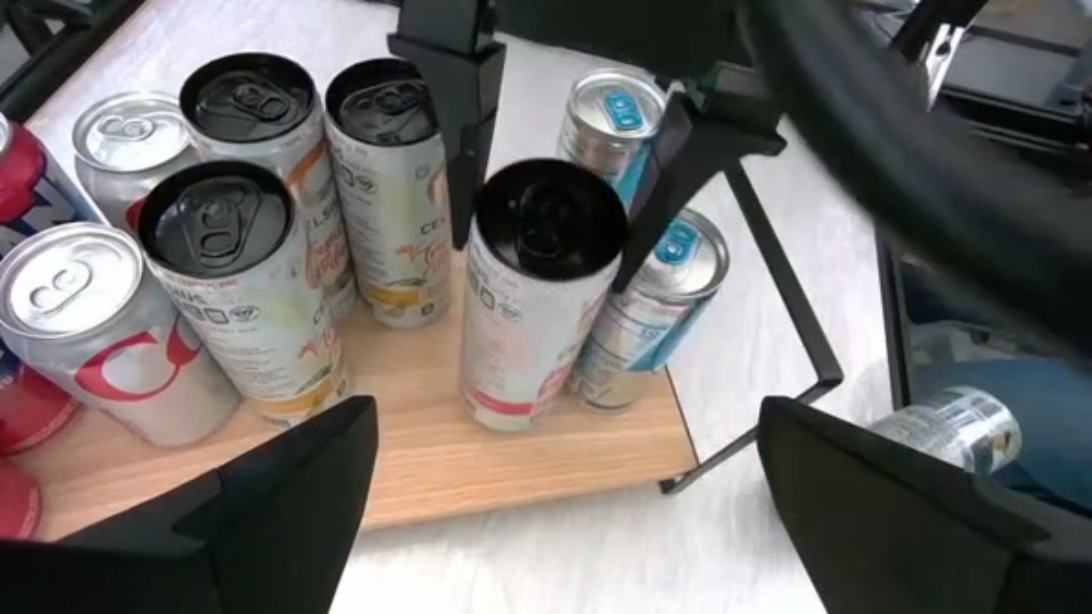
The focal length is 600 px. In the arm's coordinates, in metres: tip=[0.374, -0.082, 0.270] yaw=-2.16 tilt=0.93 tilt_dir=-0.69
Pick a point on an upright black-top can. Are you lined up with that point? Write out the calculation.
Upright black-top can: pixel (541, 295)
Going straight down, the gripper lands at: (463, 606)
Offset right in the picture ≈ 0.011 m
Offset up in the picture ≈ 0.076 m
Picture right, in the arm's axes = (cos(yaw), sin(yaw)) = (cos(-2.16), sin(-2.16)) = (-0.556, -0.831)
Picture up, in the arm's axes = (-sin(yaw), cos(yaw)) = (0.831, -0.556)
Move = offset right * picture right + offset up * picture up = 0.011 * (-0.556, -0.831) + 0.076 * (0.831, -0.556) = (0.057, -0.051) m
Target = tip + move = (0.374, -0.082) + (0.057, -0.051) = (0.431, -0.133) m
Length of the move = sqrt(0.057^2 + (-0.051)^2) = 0.076 m
Lined up (within 0.02 m)? 0.076 >= 0.02, so no
